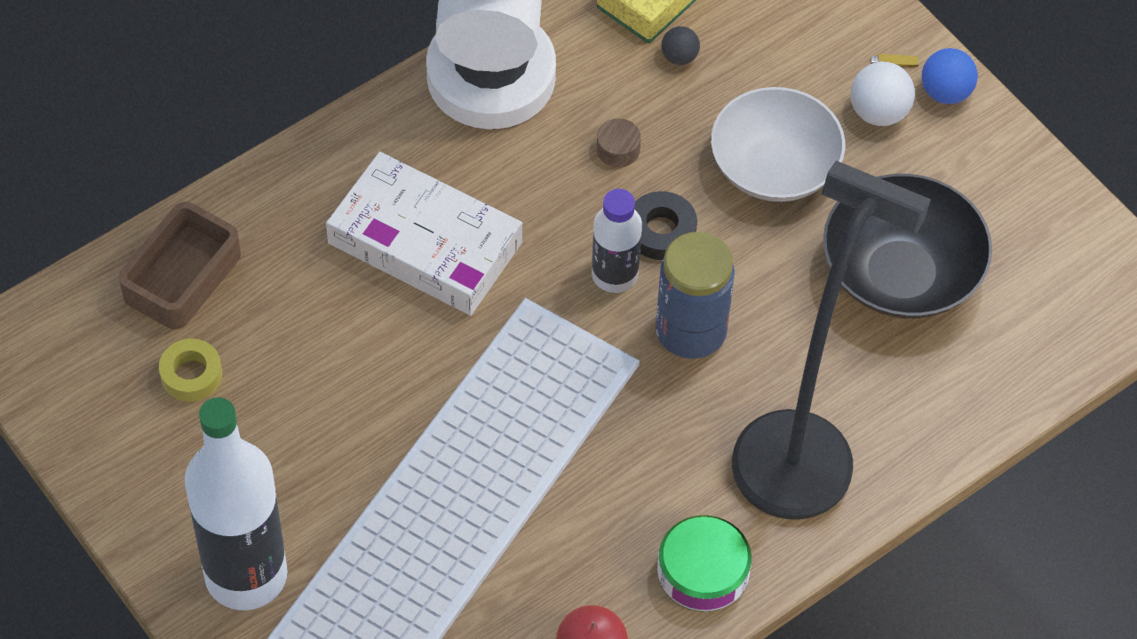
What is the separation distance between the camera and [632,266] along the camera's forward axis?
2.758 meters

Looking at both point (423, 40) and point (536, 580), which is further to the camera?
point (423, 40)

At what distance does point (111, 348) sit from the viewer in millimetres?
2746

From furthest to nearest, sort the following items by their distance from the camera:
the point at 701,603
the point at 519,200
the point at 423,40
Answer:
the point at 423,40 > the point at 519,200 > the point at 701,603

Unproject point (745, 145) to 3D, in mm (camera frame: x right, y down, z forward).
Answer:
(179, -176, 2877)

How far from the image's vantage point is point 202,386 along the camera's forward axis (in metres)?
2.704

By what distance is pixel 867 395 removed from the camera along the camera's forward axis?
107.64 inches

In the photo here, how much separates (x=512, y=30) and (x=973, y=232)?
492 millimetres

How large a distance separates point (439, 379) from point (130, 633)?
2.633 feet

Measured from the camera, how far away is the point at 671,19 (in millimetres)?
2953

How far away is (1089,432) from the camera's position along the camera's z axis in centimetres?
352.4

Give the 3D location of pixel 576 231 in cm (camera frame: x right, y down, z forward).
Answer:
(0.8, -8.8, 282.5)

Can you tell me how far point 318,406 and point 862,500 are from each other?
20.61 inches

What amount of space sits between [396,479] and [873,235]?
54.1cm

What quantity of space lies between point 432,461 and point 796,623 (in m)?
0.846

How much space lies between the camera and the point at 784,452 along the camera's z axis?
2680 mm

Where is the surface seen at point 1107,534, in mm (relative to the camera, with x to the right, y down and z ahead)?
(652, 261, 3451)

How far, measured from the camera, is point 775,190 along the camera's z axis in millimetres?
2849

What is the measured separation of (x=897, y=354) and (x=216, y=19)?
1.401 metres

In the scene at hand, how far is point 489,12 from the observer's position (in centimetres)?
273.6

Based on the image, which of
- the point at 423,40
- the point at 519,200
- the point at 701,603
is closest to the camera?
the point at 701,603
